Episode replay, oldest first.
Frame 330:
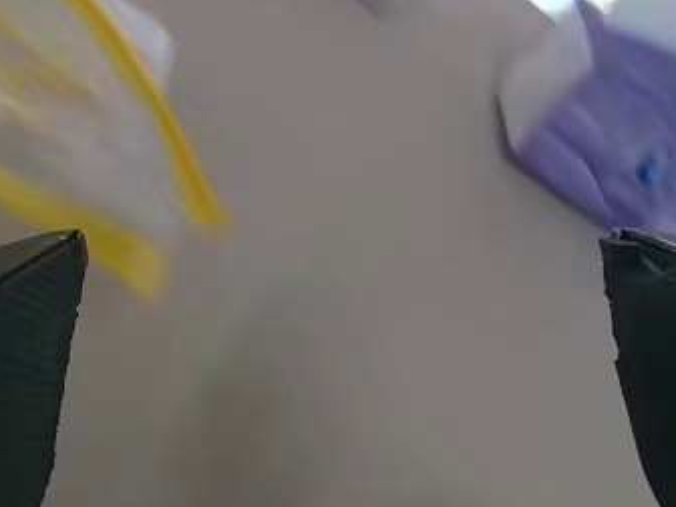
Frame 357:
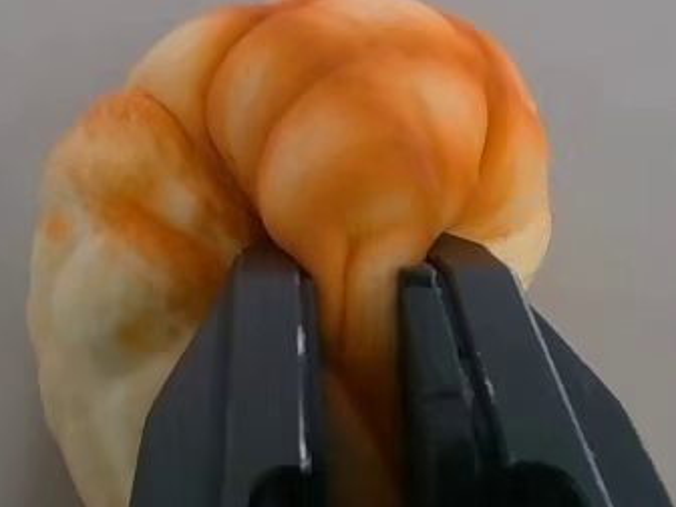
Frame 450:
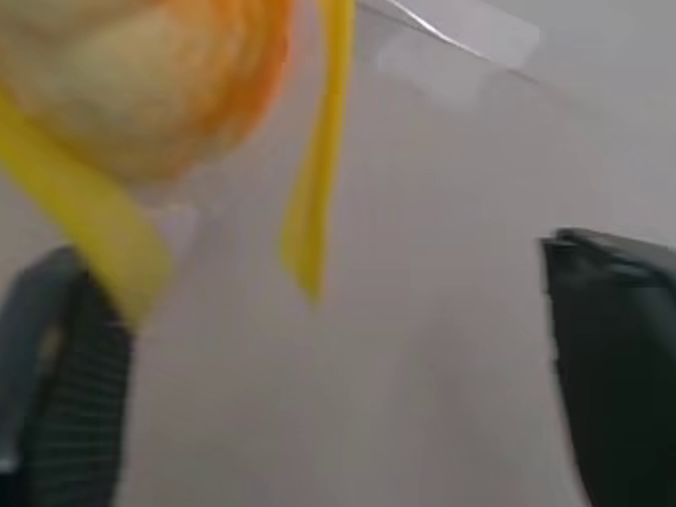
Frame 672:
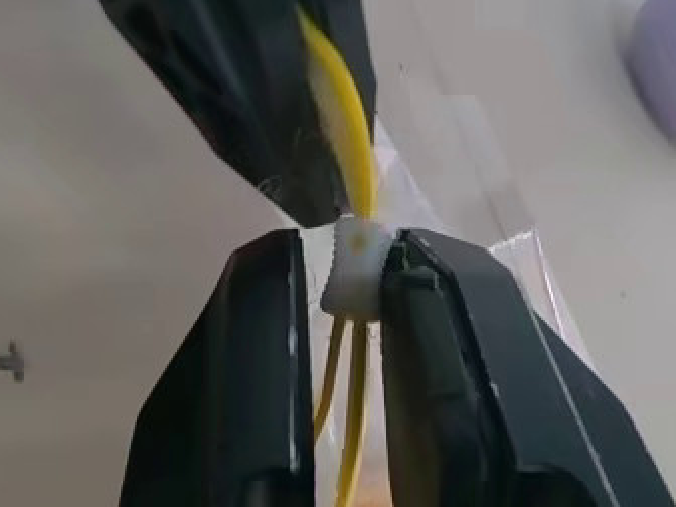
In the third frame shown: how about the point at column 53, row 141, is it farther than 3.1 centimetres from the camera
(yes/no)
Yes.
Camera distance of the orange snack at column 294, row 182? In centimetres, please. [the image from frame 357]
8.0 centimetres.
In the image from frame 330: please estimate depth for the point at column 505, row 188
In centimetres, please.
37.1 centimetres.
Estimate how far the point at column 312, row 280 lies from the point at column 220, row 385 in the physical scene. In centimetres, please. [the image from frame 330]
5.8 centimetres.
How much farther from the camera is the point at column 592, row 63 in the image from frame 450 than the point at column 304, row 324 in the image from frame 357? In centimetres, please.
17.6 centimetres.
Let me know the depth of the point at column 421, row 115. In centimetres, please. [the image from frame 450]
21.0 centimetres.
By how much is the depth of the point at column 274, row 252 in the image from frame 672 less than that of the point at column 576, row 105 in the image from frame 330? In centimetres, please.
27.9 centimetres.
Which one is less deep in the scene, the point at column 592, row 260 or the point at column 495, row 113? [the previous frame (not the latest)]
The point at column 592, row 260.
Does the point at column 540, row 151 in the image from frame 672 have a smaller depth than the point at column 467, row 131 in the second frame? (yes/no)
No.
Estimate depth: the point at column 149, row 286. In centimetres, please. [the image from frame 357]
8.7 centimetres.
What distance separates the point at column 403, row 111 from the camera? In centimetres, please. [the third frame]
21.0 centimetres.
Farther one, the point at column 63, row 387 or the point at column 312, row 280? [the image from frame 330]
The point at column 312, row 280.
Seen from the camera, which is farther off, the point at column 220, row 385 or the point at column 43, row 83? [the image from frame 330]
The point at column 43, row 83.
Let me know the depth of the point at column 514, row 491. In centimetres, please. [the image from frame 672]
6.4 centimetres.
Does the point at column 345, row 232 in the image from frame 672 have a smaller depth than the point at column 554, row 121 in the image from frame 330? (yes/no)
Yes.
